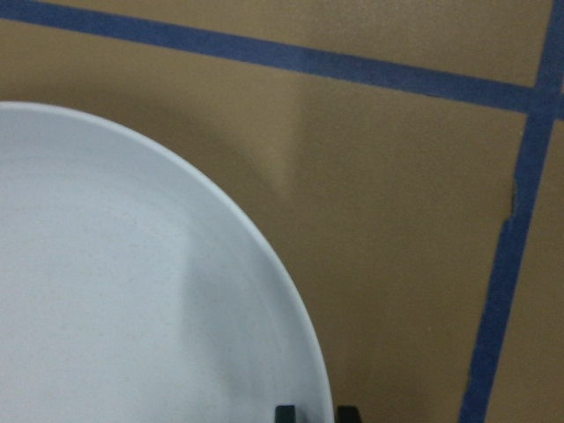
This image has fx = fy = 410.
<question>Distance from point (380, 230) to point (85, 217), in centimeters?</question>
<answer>11.8 cm</answer>
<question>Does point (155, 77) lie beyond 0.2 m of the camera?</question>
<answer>No</answer>
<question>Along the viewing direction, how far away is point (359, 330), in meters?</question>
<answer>0.161 m</answer>
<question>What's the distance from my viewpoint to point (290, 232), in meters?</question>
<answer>0.163 m</answer>
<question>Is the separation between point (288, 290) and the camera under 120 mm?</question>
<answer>No</answer>
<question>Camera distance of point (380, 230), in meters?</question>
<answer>0.159 m</answer>
